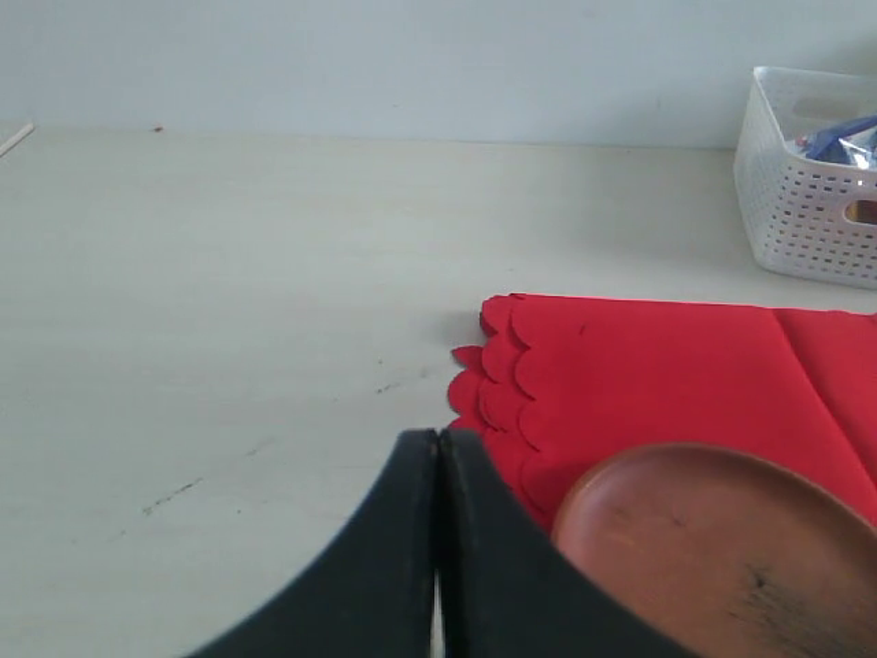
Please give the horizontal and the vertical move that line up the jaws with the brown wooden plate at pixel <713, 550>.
11.4 centimetres right, 12.7 centimetres down
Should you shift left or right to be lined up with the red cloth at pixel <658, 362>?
right
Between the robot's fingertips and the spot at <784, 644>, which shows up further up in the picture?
the robot's fingertips
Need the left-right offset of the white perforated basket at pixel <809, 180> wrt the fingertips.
23.6 centimetres right
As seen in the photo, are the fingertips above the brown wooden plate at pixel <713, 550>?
yes
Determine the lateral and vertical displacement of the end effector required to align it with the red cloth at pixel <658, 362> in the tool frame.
12.5 centimetres right, 9.8 centimetres down
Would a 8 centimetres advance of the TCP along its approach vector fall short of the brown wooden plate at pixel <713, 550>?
yes
